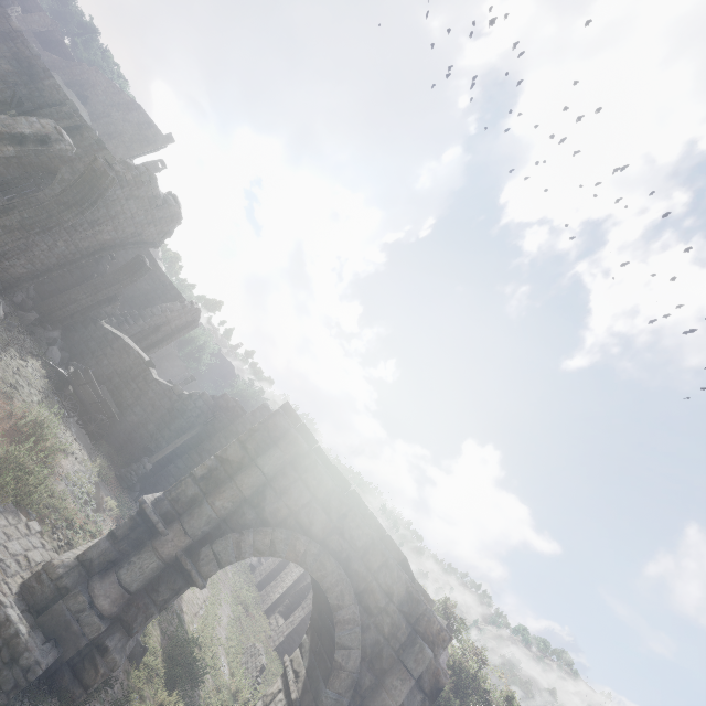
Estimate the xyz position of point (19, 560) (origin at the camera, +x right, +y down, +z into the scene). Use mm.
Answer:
(-6569, 4094, 6949)

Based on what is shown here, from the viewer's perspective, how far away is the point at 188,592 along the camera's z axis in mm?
13570

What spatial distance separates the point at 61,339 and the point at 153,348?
10.3 metres

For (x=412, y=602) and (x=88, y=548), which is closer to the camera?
(x=88, y=548)

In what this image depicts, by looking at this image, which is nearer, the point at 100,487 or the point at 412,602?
the point at 412,602

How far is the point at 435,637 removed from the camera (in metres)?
8.54

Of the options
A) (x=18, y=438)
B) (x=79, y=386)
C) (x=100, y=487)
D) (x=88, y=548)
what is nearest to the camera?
(x=88, y=548)

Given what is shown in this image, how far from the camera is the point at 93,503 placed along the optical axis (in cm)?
1095

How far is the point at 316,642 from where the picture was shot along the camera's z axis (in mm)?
9031

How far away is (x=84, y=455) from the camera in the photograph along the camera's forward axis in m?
12.8

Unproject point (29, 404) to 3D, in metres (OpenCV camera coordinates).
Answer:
(-9.66, 1.53, 10.53)

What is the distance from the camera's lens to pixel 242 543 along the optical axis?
7.99m

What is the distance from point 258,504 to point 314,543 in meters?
1.60

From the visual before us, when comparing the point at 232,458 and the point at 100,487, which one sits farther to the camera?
the point at 100,487

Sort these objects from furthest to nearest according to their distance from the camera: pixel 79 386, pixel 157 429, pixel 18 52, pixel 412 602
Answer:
pixel 18 52, pixel 157 429, pixel 79 386, pixel 412 602

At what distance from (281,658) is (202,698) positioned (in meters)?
14.6

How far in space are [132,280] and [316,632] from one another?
1745cm

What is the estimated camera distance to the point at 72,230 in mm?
13008

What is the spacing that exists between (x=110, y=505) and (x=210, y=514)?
6.61 metres

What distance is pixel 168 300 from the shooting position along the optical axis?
28.4 metres

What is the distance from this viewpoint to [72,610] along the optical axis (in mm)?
6500

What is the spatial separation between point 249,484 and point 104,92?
64.0 metres

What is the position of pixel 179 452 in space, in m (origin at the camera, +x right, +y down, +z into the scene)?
(-8.71, 5.00, 17.69)
